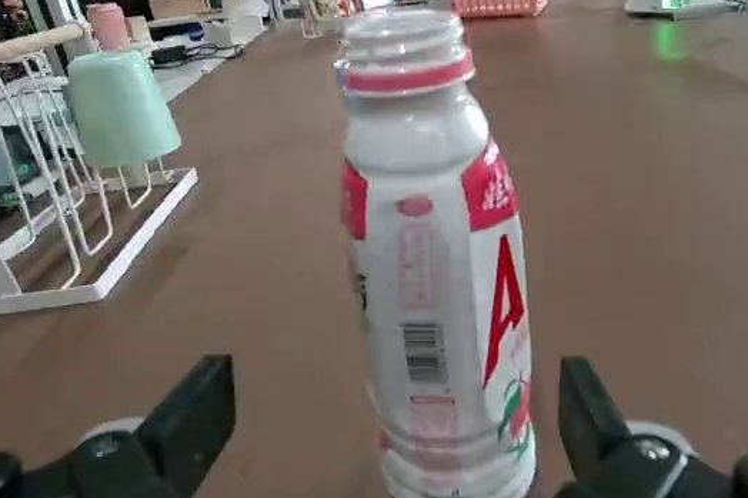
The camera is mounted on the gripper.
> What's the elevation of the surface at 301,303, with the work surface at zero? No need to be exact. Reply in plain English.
It's 0cm up.
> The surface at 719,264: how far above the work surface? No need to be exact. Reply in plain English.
Its height is 0cm.
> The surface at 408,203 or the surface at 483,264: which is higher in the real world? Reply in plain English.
It's the surface at 408,203.
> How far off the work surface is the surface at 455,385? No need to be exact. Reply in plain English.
It's 9cm up.
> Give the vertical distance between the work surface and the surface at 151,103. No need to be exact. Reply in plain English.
It's 12cm up.
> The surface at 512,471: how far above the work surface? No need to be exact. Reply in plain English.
It's 4cm up.
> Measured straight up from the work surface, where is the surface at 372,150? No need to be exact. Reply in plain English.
Its height is 16cm.
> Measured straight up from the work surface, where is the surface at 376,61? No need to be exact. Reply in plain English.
Its height is 19cm.
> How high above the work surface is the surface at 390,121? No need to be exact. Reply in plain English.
Its height is 17cm.
